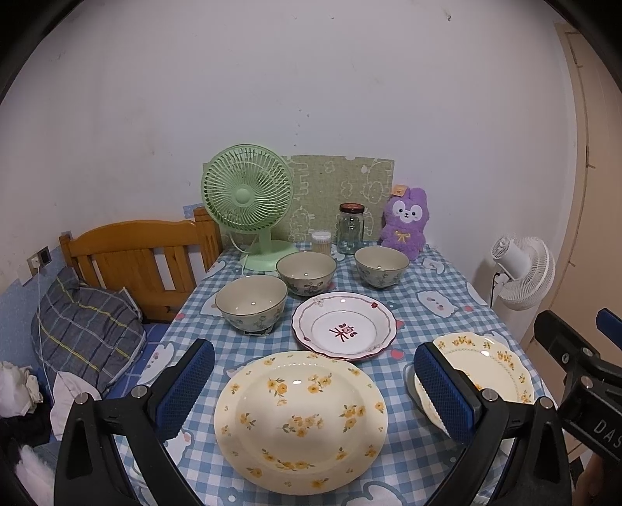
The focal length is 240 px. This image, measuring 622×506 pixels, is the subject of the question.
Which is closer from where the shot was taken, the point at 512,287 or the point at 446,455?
the point at 446,455

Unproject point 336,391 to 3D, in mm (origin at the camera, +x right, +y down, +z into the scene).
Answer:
(31, 160, 292)

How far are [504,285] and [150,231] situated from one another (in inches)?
51.21

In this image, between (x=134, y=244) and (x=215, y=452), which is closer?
(x=215, y=452)

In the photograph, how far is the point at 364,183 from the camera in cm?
68.5

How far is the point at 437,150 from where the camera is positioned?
62.3cm

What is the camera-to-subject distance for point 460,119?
0.56 m

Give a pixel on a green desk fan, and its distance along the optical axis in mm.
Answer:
[249, 202], 487 mm

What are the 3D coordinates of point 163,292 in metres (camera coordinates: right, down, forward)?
(-0.618, 0.081, 0.840)

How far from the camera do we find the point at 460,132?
23.05 inches

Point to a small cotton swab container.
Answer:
(322, 241)

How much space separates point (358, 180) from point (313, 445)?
67.6 cm

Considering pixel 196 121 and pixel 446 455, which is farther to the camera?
pixel 196 121

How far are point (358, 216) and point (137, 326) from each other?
2.946ft

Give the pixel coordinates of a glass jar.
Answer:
(351, 228)

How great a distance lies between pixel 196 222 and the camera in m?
0.69

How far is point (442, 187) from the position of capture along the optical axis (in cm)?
68.1

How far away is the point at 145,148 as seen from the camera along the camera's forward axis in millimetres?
581

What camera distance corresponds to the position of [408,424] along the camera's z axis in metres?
0.25

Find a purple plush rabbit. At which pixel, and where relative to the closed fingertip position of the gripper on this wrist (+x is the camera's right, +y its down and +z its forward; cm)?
[404, 222], offset (26.1, -17.7, 50.8)

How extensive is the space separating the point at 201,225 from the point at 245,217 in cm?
27.4
